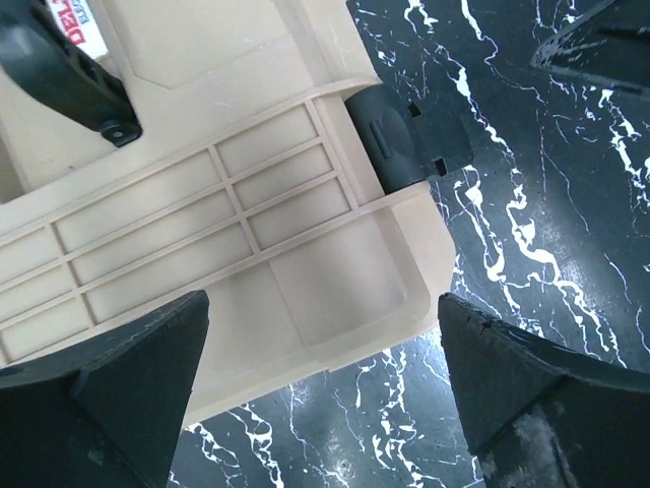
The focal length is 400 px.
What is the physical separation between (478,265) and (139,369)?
0.348m

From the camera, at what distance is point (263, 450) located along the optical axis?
398 millimetres

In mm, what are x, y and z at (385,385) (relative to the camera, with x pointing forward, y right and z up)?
(391, 58, -137)

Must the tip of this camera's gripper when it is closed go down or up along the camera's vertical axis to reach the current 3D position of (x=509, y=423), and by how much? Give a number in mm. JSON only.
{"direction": "down", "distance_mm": 21}

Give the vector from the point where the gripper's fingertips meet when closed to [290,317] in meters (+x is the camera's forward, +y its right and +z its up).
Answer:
(0.028, -0.014, -0.012)

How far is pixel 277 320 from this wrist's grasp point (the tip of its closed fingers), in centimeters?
3.7

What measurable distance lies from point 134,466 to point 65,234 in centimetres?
12.8

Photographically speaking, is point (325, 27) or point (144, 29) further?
point (325, 27)

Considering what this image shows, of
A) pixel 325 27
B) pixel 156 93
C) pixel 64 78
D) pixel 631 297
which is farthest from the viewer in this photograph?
pixel 631 297

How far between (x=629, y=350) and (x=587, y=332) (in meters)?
0.042

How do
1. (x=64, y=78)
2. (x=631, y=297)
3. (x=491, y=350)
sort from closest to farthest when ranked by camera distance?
(x=491, y=350) < (x=64, y=78) < (x=631, y=297)

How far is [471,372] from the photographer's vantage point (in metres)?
0.113

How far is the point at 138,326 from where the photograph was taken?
0.104 metres

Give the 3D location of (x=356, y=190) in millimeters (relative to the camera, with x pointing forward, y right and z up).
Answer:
(173, 13, 25)

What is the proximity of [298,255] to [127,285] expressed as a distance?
80 millimetres

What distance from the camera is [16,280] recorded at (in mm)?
181

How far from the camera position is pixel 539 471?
0.077 metres

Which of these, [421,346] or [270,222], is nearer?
[270,222]

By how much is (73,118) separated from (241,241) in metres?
0.088

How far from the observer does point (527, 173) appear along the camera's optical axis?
1.252 feet

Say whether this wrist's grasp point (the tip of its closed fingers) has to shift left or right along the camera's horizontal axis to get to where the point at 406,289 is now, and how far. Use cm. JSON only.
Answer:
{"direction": "right", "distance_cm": 3.7}

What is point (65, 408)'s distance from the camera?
0.070m

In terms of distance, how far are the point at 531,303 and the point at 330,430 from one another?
0.769ft

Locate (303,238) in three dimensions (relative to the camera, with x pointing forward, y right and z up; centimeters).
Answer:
(17.3, -1.0, 0.4)

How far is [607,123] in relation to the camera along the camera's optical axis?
377 mm

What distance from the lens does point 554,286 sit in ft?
1.251
